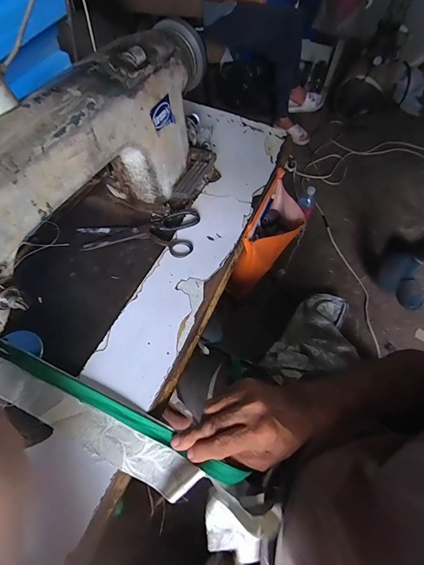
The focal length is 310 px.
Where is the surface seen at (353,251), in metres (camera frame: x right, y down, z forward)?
(0.659, -0.143, 1.408)

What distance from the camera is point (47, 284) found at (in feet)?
1.45

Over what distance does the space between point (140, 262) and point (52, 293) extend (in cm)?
12.8

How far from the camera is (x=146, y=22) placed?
140.0 cm

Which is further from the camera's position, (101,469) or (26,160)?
(101,469)

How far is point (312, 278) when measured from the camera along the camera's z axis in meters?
1.40

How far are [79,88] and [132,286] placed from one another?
245mm

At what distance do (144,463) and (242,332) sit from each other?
91.8 cm

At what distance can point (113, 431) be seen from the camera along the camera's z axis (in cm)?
34.4

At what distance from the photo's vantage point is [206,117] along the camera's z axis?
2.152 ft

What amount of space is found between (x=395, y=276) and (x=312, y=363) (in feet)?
1.94

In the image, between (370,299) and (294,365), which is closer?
(294,365)

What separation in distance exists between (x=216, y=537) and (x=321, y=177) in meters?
1.70

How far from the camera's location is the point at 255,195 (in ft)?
1.80

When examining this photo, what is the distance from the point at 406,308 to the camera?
4.275 feet

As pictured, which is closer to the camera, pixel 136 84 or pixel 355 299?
pixel 136 84

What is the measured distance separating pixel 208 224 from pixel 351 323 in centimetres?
97.7

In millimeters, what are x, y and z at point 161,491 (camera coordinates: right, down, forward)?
(-52, 217, 326)

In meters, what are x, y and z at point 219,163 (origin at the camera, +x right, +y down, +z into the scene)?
(0.015, -0.223, 0.573)

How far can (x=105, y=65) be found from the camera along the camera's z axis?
0.33m

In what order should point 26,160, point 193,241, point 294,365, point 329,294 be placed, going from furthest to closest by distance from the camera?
point 329,294, point 294,365, point 193,241, point 26,160

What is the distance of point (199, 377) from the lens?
545 mm

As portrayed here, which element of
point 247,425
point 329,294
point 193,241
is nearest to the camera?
point 247,425
